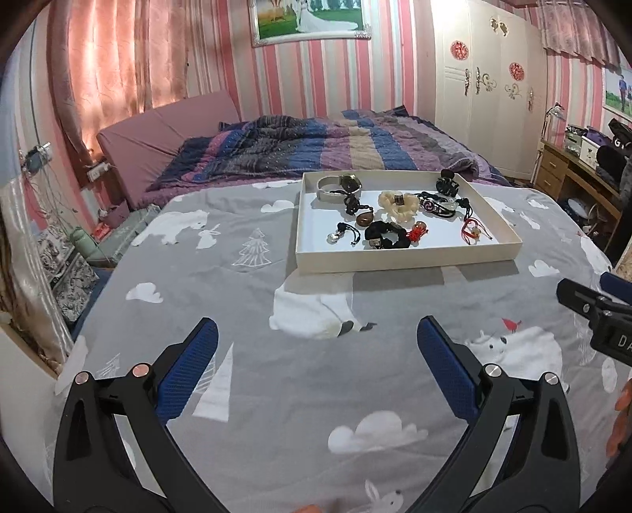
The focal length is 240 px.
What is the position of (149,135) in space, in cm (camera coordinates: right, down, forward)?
(-115.0, -79.9, 125.5)

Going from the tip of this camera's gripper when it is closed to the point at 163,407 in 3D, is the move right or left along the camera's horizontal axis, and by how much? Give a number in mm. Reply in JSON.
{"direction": "left", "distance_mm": 49}

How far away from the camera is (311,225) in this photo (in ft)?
1.228

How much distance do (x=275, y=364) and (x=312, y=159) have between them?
117.4 cm

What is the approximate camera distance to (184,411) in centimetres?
16.5

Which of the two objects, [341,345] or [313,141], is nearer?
[341,345]

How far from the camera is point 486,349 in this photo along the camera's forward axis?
0.192 meters

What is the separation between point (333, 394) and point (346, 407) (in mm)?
17

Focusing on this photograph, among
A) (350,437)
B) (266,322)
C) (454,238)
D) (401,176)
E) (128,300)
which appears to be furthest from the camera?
(401,176)

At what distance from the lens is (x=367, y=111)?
2367mm

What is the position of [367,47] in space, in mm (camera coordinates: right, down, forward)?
(580, -2302, 1998)

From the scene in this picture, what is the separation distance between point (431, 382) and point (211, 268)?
29.7 cm

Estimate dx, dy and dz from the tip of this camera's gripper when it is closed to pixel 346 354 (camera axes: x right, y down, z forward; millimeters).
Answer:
(29, 62, 82)

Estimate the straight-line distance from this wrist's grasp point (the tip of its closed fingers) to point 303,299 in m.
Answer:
0.138

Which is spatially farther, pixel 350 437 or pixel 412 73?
pixel 412 73

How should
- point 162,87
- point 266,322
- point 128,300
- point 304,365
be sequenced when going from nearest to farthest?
point 304,365, point 266,322, point 128,300, point 162,87

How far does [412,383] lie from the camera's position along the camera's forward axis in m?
0.182

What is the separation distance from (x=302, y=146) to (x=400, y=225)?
1.252 m

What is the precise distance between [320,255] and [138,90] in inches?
74.00

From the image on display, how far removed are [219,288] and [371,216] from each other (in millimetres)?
241

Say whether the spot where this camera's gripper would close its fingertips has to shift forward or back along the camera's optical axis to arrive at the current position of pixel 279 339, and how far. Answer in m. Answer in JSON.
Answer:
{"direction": "forward", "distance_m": 0.098}

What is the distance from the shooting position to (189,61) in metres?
1.618

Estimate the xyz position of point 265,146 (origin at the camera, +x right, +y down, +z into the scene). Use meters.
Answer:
(-0.342, -0.719, 1.535)

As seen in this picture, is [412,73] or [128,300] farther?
[412,73]

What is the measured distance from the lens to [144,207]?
1.190 m

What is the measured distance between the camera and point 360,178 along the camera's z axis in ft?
1.481

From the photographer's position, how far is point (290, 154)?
1327 millimetres
